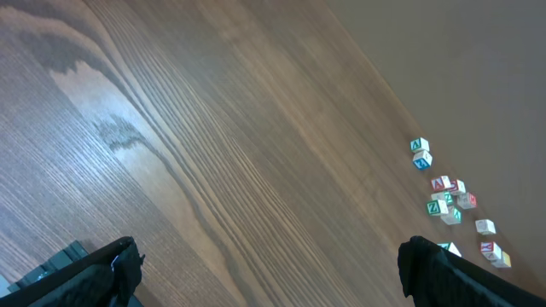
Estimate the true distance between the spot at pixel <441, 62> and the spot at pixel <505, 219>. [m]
0.483 metres.
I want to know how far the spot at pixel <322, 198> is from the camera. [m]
0.486 metres.
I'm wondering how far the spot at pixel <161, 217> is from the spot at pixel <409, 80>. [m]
0.663 metres.
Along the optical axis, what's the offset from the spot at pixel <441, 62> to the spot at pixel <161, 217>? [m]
-0.300 metres.
